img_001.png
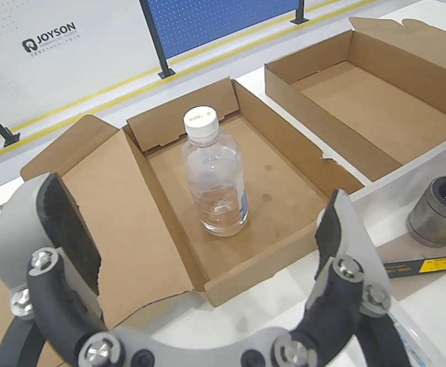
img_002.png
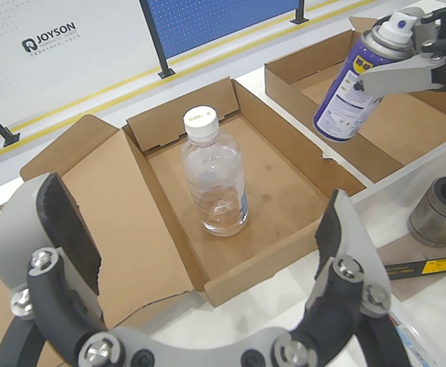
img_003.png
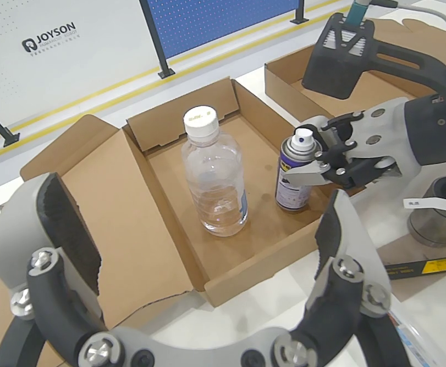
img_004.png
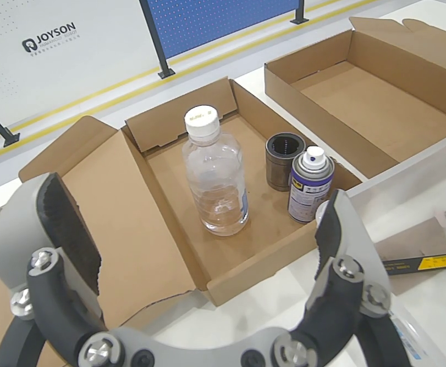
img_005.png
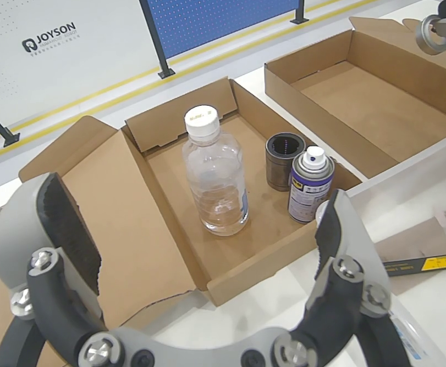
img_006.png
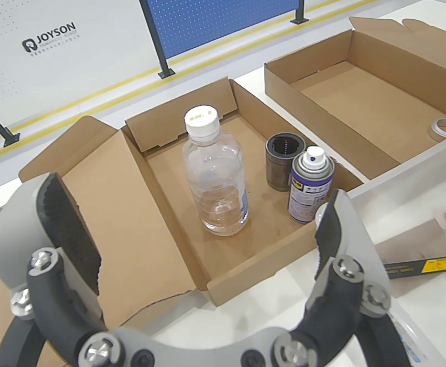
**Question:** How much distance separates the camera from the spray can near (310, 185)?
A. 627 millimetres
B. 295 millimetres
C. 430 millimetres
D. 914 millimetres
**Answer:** B.

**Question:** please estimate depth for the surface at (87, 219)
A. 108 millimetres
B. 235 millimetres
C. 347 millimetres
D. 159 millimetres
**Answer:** C.

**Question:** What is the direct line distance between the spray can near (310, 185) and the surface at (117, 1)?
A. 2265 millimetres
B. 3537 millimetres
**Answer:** A.

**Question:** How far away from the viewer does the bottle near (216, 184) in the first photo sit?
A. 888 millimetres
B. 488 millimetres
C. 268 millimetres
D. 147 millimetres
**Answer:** C.

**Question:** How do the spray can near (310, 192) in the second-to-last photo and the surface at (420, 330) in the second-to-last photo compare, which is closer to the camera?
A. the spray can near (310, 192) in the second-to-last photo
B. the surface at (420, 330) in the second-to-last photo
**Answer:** B.

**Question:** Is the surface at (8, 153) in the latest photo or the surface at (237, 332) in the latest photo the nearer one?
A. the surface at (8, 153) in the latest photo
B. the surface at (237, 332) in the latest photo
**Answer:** B.

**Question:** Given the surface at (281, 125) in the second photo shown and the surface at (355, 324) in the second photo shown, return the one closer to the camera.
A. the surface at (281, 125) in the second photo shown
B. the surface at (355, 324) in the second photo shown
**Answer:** B.

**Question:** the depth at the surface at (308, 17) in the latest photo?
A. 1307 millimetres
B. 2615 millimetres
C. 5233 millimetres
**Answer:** B.

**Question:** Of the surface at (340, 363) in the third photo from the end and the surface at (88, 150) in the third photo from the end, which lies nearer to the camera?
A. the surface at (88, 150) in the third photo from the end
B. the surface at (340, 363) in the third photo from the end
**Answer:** B.

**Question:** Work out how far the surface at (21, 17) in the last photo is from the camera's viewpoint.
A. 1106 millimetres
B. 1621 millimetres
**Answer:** B.

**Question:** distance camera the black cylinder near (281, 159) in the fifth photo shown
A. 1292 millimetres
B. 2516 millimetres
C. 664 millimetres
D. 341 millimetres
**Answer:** D.

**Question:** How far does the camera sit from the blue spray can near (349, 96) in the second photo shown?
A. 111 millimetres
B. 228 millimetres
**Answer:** B.

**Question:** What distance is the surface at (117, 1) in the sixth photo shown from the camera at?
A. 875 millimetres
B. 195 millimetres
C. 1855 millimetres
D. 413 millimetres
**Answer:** C.

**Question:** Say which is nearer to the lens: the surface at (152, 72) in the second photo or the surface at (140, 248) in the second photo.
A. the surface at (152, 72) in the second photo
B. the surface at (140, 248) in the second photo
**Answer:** B.

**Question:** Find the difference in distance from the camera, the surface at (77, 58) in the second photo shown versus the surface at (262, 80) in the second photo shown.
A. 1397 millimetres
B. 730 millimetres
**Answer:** A.

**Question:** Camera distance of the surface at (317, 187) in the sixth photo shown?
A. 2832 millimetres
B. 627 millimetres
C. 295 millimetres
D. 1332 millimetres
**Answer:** C.

